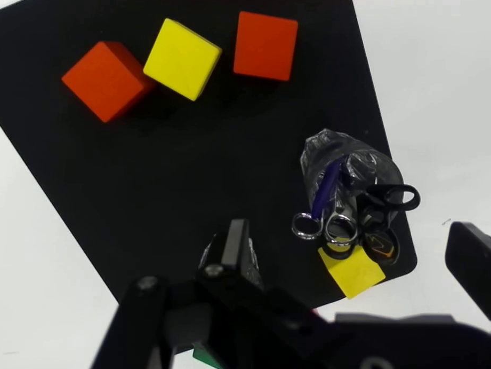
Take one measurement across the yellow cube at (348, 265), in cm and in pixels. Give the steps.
Real size ≈ 4.5 cm
Edge pixels: (331, 277), (366, 254)
Size in pixels = √((366 − 331)² + (277 − 254)²) = 42 px
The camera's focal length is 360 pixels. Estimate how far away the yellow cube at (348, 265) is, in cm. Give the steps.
Depth = focal length × real size / size in pixels = 360 × 4.5 / 42 = 38.6 cm
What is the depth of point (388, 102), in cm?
39.1
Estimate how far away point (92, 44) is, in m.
0.349
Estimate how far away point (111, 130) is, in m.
0.379
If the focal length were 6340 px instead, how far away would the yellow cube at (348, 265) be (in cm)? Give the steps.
Depth = focal length × real size / size in pixels = 6340 × 4.5 / 42 = 679.3 cm
